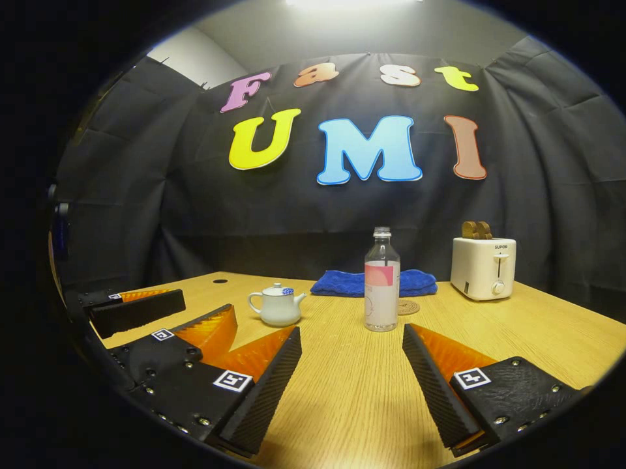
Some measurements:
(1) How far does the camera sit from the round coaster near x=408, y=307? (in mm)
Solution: approximately 378 mm
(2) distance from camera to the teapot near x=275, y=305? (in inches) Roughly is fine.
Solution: approximately 13 in
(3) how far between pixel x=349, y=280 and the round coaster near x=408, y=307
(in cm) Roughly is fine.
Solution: approximately 22 cm
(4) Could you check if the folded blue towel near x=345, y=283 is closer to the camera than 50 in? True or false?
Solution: true
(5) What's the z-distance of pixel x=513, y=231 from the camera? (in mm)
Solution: approximately 474 mm
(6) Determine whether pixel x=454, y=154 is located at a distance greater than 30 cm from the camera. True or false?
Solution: true
